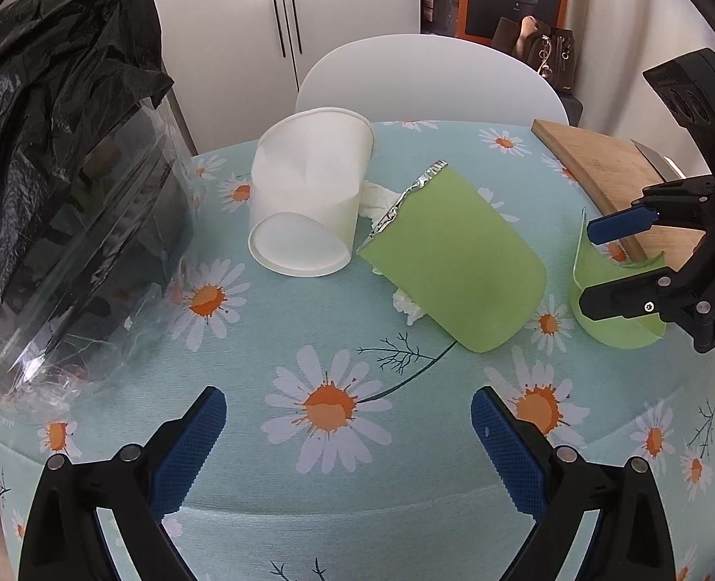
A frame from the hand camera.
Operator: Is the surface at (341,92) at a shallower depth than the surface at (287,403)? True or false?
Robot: False
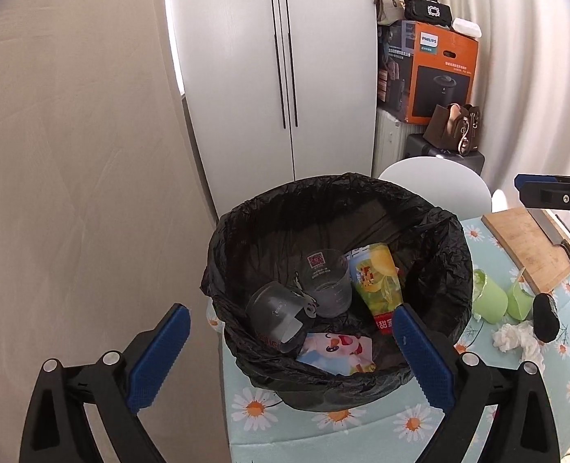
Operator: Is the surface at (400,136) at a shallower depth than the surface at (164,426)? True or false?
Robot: False
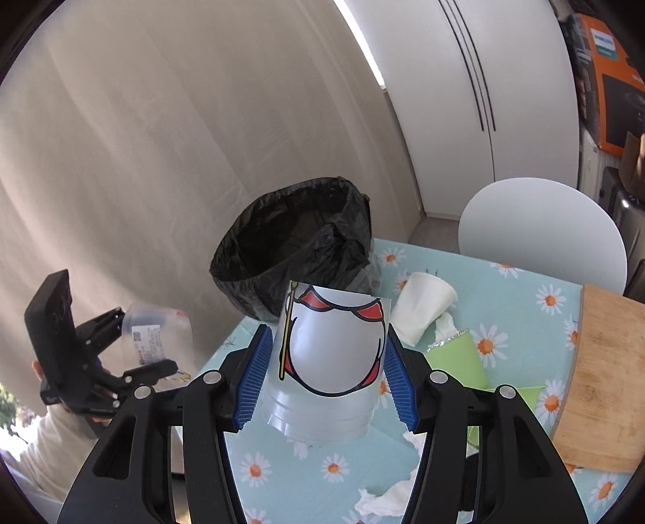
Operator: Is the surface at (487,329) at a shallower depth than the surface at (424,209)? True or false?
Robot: True
